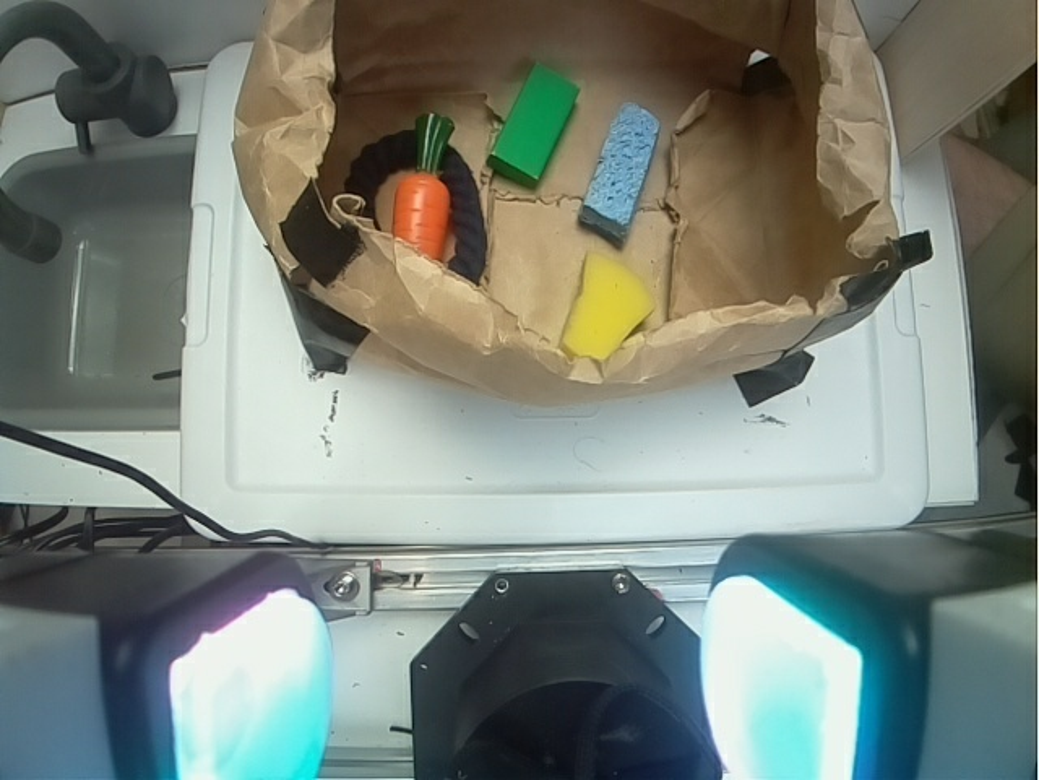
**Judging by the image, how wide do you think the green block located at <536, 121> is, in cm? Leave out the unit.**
3.0

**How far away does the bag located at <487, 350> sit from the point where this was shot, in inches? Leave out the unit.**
6.7

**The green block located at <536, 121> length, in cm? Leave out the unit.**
6.4

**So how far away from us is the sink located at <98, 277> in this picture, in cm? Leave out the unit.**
37.2

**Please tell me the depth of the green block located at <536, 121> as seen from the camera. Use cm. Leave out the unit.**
28.3

